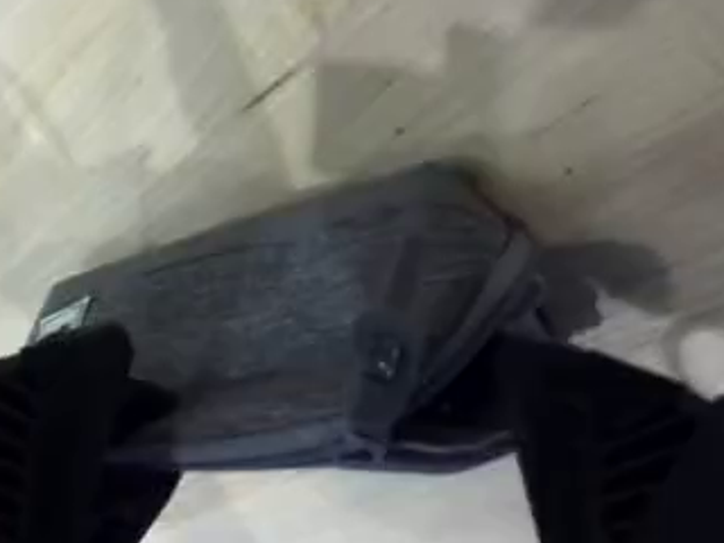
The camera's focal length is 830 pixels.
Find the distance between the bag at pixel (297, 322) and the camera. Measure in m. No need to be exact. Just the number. 0.24
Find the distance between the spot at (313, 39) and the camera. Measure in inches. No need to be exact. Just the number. 10
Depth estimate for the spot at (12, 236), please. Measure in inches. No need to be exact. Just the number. 15
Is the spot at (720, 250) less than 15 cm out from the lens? nope
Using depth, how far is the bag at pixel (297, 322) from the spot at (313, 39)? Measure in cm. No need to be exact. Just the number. 9
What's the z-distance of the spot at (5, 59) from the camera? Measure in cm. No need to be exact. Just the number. 33
